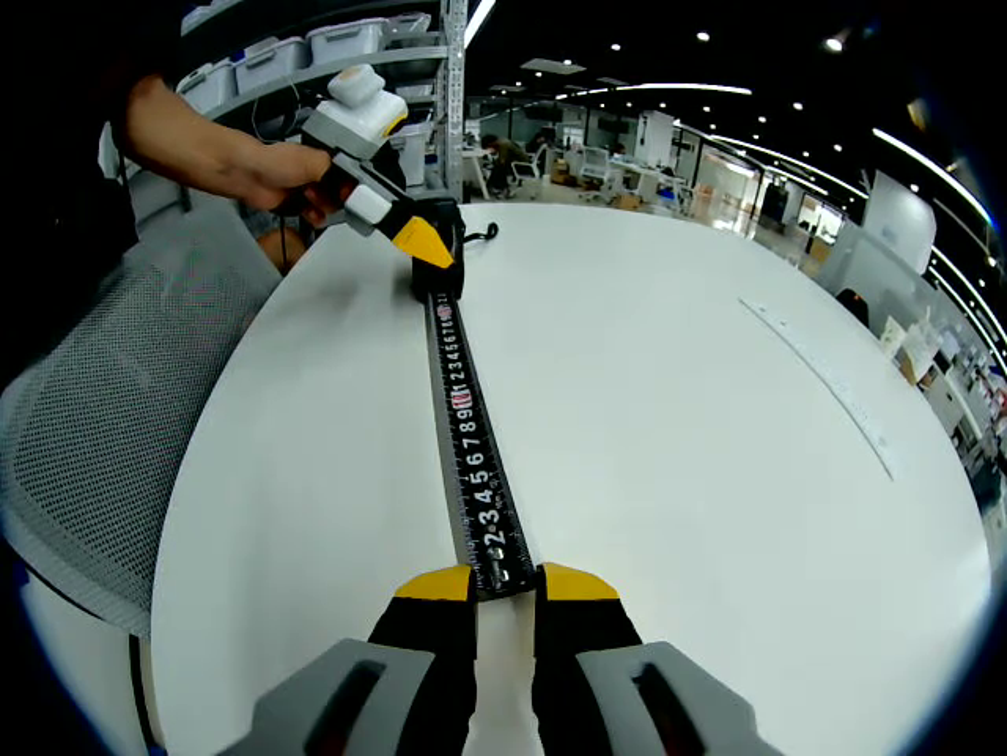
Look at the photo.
Input: distance from camera to the tape measure located at <480, 503>? Tell me briefly.
Output: Roughly 5.2 inches.
Input: 2 inches wide hole, the tape measure located at <480, 503> pass or not
Answer yes or no.
Output: yes
